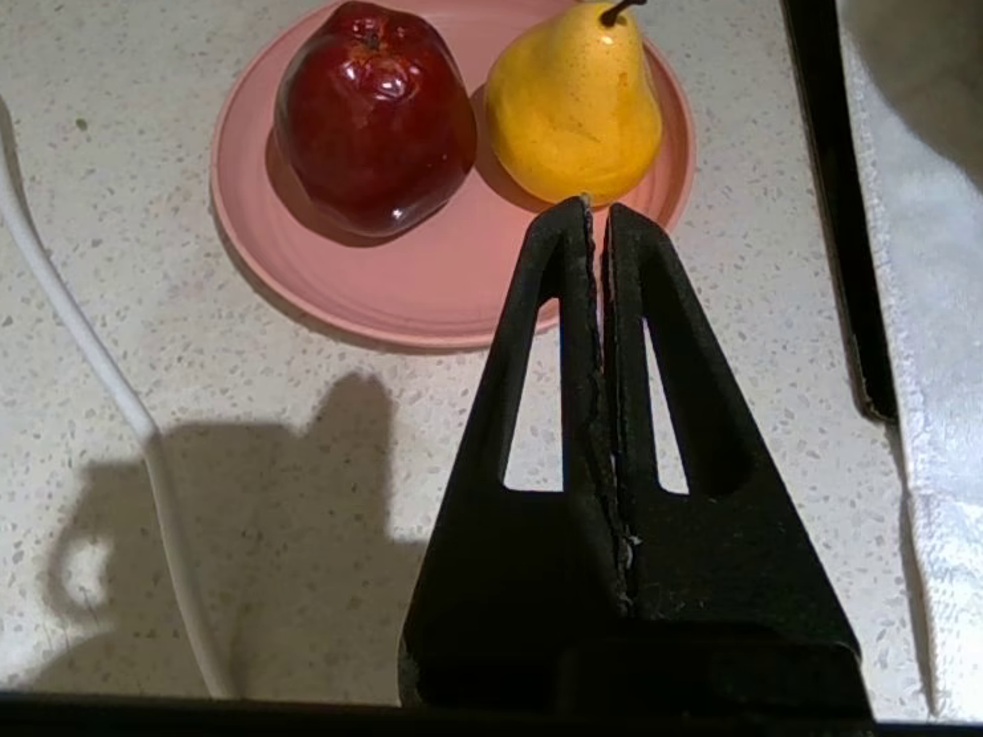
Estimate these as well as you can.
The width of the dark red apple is 7cm.
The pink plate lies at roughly 32cm from the camera.
